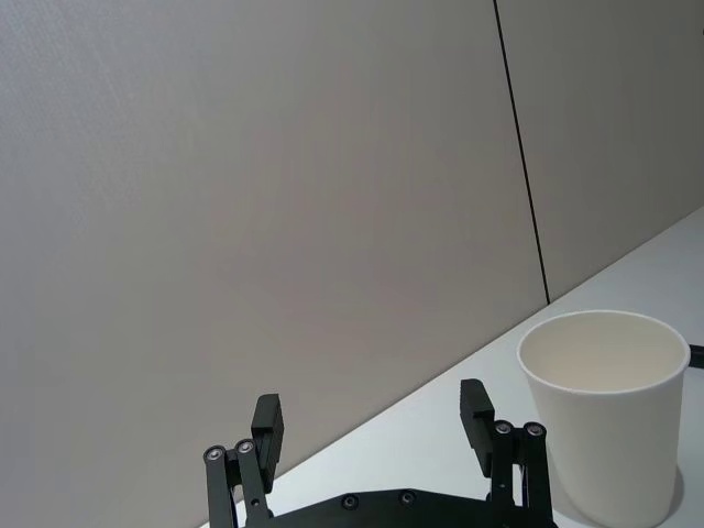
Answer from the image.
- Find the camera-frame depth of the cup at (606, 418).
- Roughly 22.5 cm from the viewpoint.
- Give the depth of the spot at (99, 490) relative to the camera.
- The depth is 32.4 cm.
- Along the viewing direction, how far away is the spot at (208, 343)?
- Somewhere near 34.9 cm.
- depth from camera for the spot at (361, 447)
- It's 39.7 cm away.
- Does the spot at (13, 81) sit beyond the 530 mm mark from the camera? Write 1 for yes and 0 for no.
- 0
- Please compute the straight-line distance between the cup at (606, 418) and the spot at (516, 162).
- Roughly 32.2 cm.
